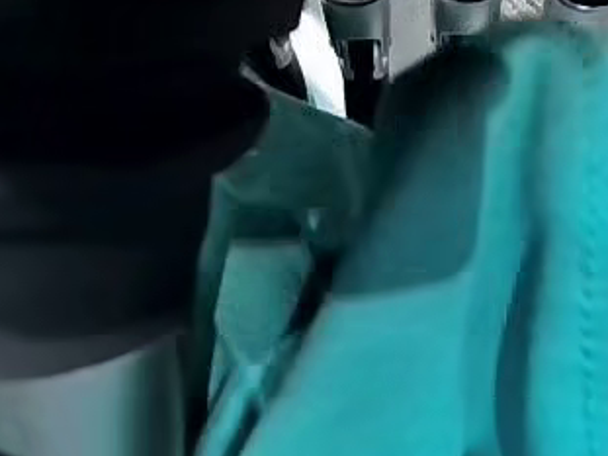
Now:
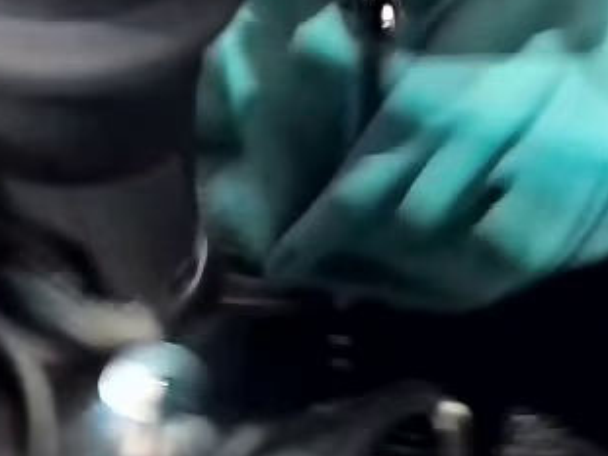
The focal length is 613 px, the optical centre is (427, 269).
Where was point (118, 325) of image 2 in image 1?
moved
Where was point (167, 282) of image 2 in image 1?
on the gripper
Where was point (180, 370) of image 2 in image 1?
moved
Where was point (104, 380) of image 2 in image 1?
moved
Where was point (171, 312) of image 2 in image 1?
on the gripper
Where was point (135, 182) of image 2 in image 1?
on the gripper
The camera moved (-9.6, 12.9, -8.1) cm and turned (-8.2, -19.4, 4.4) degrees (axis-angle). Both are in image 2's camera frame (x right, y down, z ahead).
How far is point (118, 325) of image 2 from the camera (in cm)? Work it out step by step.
In image 1: it moved, so can't triangulate
Depth ≈ 7.9 cm
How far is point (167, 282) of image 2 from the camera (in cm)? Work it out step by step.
In image 1: it moves with the camera, so can't triangulate
Depth ≈ 7.8 cm
